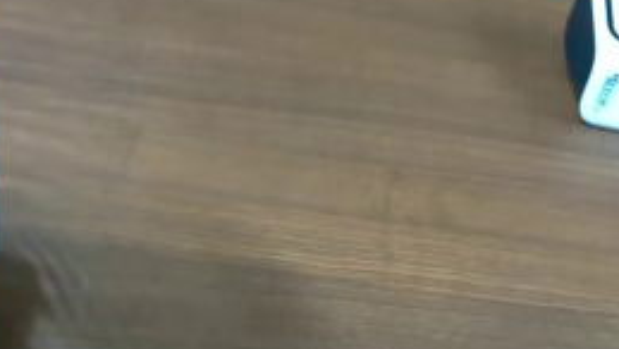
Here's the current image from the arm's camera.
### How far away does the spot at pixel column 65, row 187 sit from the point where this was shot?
About 474 millimetres from the camera.

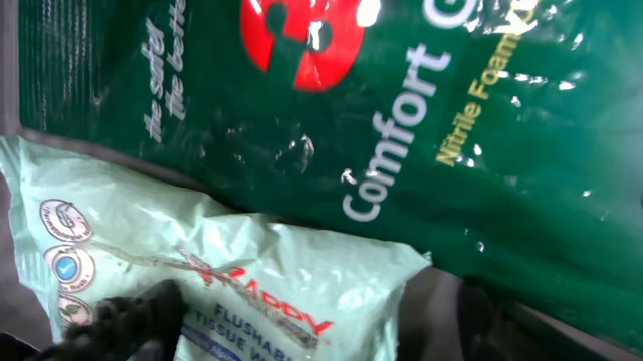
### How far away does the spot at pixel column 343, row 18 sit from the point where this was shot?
About 71 millimetres from the camera.

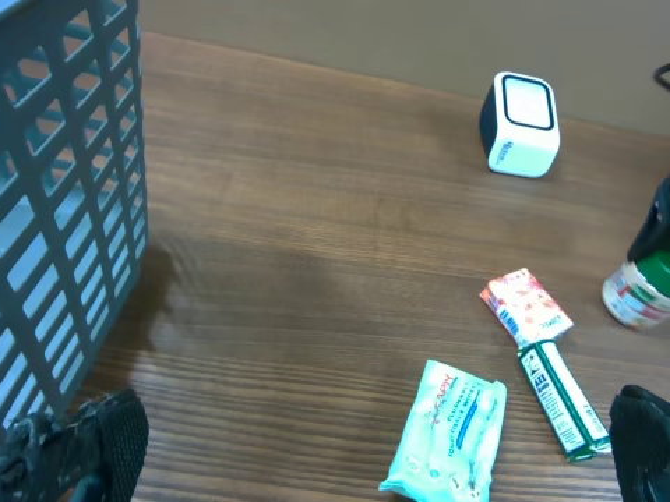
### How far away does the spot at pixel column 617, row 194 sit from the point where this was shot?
About 605 millimetres from the camera.

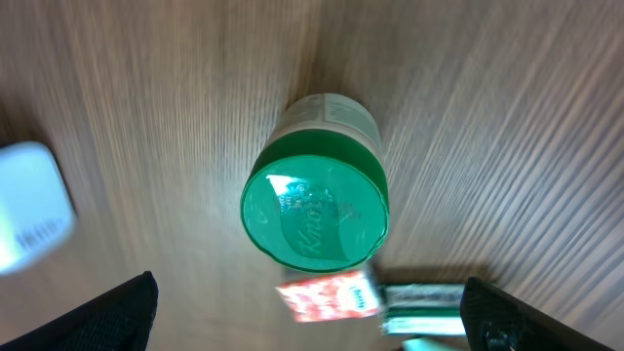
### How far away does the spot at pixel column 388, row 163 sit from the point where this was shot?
About 217 millimetres from the camera.

